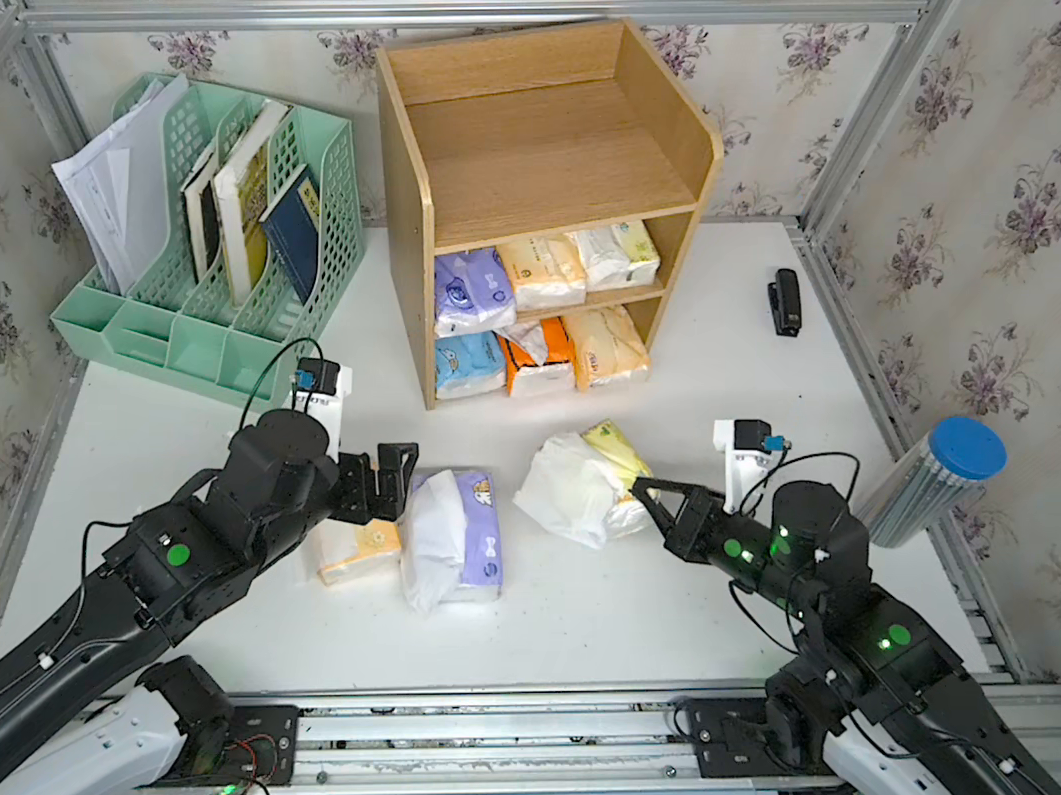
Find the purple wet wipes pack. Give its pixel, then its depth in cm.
(473, 291), 85.3 cm
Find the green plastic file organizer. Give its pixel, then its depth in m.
(266, 254), 1.029 m
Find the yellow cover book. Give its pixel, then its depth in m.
(242, 184), 0.916 m
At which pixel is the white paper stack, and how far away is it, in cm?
(119, 185), 93.1 cm
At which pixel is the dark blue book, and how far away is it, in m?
(293, 222), 1.030 m
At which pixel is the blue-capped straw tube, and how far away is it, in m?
(949, 470), 0.747 m
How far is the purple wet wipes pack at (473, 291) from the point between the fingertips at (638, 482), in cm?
27.7
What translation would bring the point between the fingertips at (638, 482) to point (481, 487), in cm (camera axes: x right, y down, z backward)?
-16.2, 3.1, -9.6
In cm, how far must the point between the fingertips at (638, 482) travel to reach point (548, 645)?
21.9
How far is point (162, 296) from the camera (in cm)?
109.3
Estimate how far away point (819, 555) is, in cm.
56.3
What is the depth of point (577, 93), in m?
0.933
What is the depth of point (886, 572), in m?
0.873
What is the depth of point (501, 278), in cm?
86.8
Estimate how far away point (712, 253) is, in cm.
122.7
